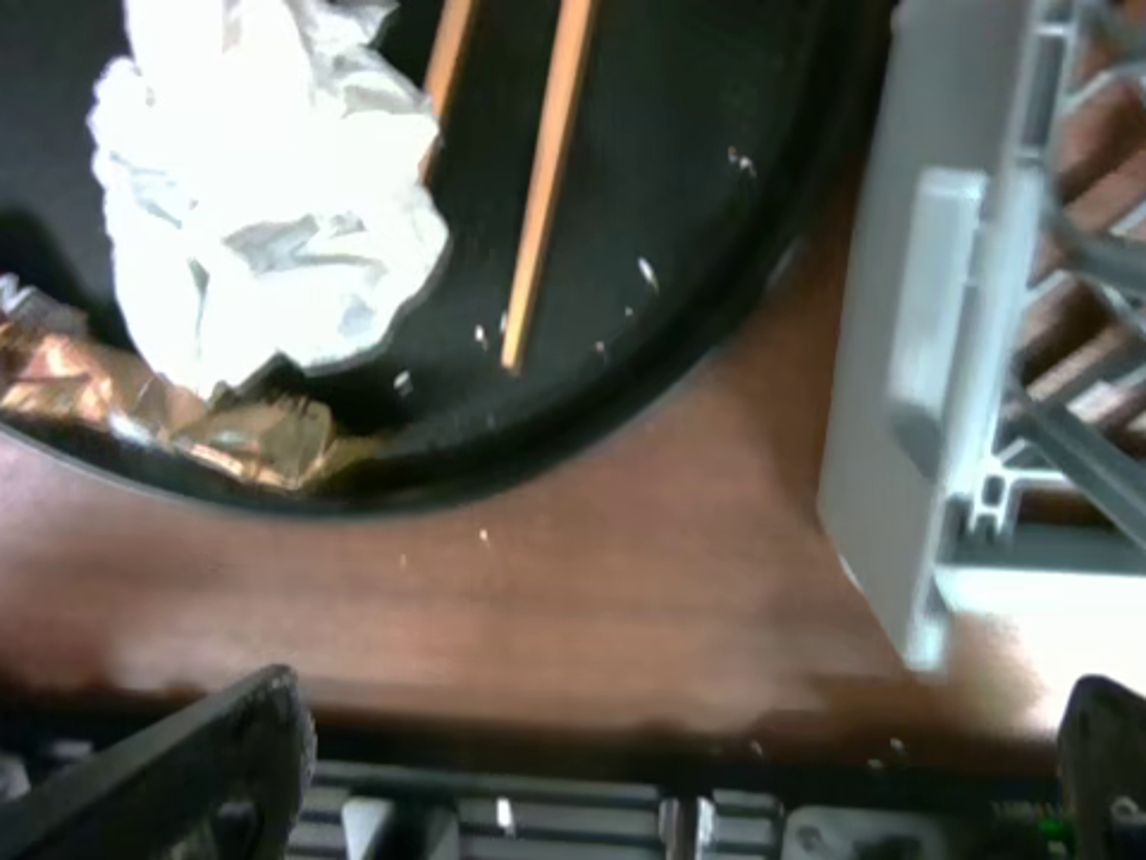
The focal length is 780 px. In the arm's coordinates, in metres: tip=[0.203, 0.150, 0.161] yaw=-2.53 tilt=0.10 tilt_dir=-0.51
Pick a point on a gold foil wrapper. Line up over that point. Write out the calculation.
Gold foil wrapper: at (3, 347)
Going straight down, the gripper lands at: (698, 378)
Error right in the image ≈ -0.221 m
Error up in the image ≈ 0.007 m
Image right, in the arm's axes = (cos(yaw), sin(yaw)) = (cos(-2.53), sin(-2.53)) = (-0.819, -0.574)
Image up, in the arm's axes = (-sin(yaw), cos(yaw)) = (0.574, -0.819)
Move = error right × image right + error up × image up = -0.221 × (-0.819, -0.574) + 0.007 × (0.574, -0.819) = (0.185, 0.121) m
Target = tip + move = (0.203, 0.150) + (0.185, 0.121) = (0.388, 0.271) m
Distance to move = √(0.185² + 0.121²) = 0.221 m
Lined up already (within 0.02 m)? 0.221 ≥ 0.02, so no
